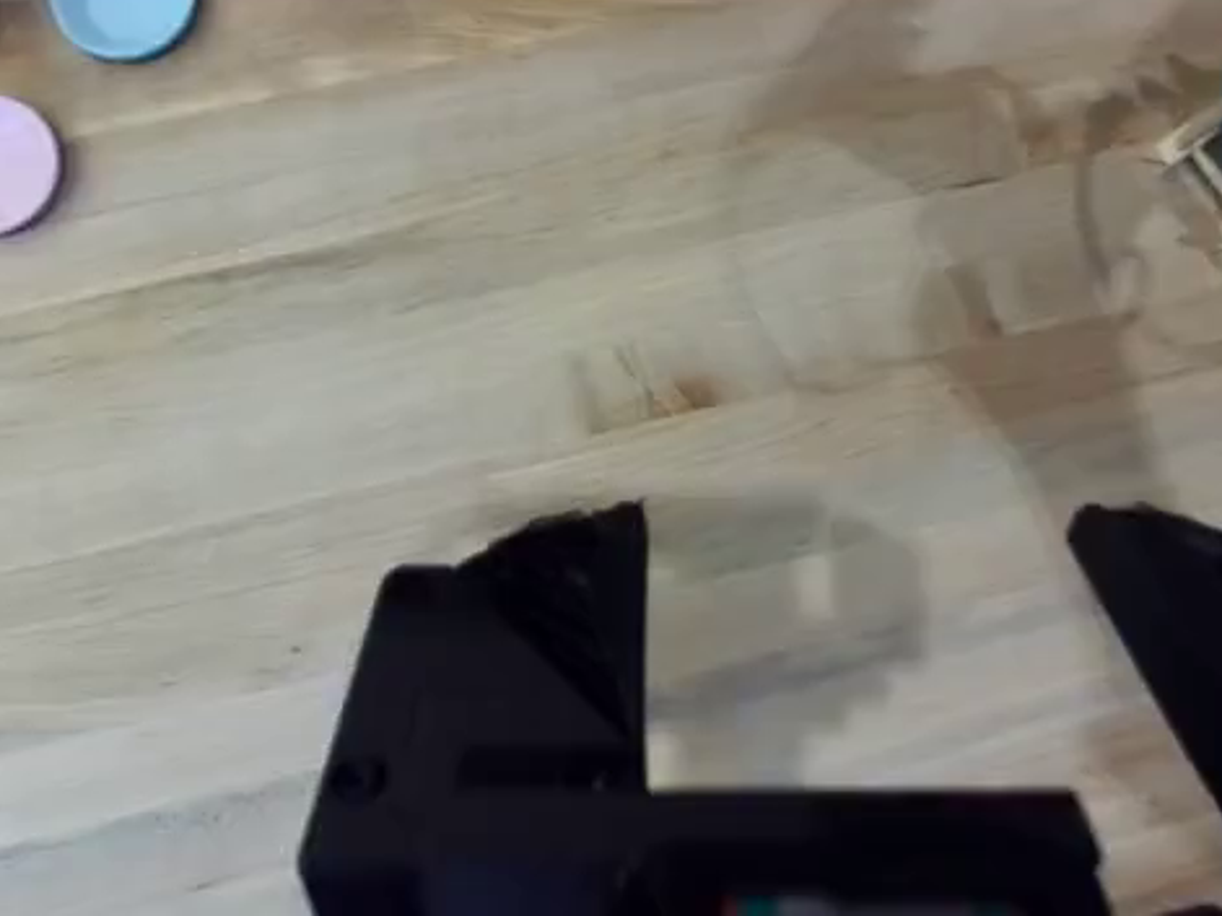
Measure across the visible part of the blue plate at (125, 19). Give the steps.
Physical size ≈ 7.4 cm
Opposite edges: (58, 22), (190, 22)
Size in the image = 190 − 58 = 132 px
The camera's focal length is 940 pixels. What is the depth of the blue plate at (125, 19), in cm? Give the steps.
Distance = focal length × physical size ÷ size in the image = 940 × 7.4 ÷ 132 = 52.7 cm
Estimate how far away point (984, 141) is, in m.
0.543
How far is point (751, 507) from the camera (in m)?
0.515
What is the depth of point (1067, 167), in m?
0.542
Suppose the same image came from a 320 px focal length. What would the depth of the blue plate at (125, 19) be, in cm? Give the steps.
Distance = focal length × physical size ÷ size in the image = 320 × 7.4 ÷ 132 = 17.9 cm
